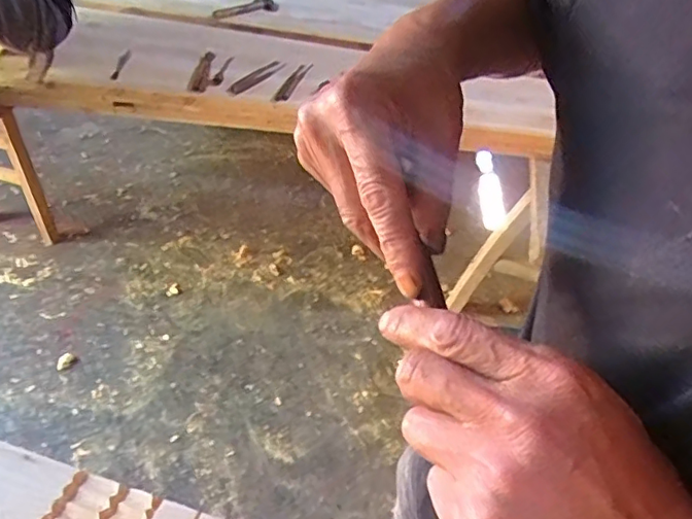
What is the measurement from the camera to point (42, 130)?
8.451 feet

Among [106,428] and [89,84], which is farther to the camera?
[89,84]

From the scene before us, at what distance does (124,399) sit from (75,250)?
675 mm

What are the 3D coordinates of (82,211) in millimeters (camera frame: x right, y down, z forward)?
(-988, -180, 2178)

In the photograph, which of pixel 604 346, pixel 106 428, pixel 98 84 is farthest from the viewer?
pixel 98 84

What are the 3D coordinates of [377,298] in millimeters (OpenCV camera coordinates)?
(104, 132, 2044)

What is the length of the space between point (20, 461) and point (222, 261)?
70.75 inches

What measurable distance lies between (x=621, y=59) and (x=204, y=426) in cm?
144.6

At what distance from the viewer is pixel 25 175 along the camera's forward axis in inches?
80.90

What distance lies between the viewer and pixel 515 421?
0.747 feet

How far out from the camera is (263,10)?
7.822 feet

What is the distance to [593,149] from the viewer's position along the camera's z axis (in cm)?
31.7

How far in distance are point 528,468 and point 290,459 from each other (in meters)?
1.379

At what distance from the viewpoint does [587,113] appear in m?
0.331

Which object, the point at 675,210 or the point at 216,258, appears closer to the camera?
the point at 675,210

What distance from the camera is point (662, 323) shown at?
9.93 inches

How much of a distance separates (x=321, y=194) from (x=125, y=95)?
961mm

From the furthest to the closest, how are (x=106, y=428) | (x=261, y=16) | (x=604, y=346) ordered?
(x=261, y=16) > (x=106, y=428) > (x=604, y=346)

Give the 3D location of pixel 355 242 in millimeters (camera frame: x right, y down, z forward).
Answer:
(34, -64, 2263)

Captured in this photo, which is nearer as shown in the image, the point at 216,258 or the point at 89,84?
the point at 89,84

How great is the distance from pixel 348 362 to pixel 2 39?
4.598 feet

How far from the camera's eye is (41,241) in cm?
204.8

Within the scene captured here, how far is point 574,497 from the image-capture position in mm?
226
